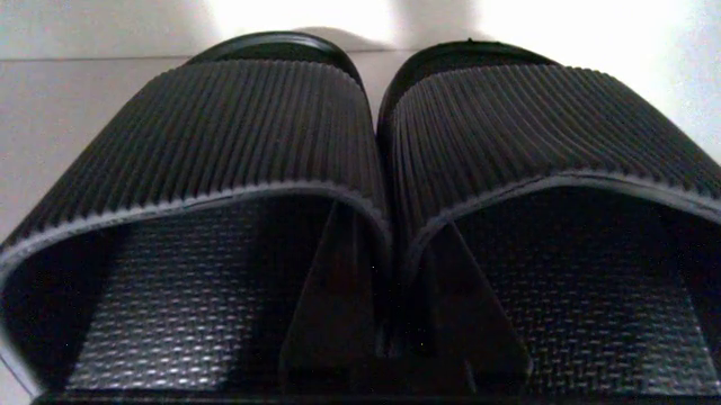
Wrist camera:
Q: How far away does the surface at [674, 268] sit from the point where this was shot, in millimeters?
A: I'd say 102 millimeters.
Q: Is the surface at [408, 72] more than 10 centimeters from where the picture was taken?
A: Yes.
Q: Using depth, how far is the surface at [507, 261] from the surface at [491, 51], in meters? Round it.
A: roughly 0.08 meters
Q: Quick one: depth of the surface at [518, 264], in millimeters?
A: The camera is 102 millimeters from the surface at [518, 264].
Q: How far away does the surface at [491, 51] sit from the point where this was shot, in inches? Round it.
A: It's roughly 5 inches from the lens.
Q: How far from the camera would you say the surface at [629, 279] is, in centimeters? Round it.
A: Depth: 10 centimeters.
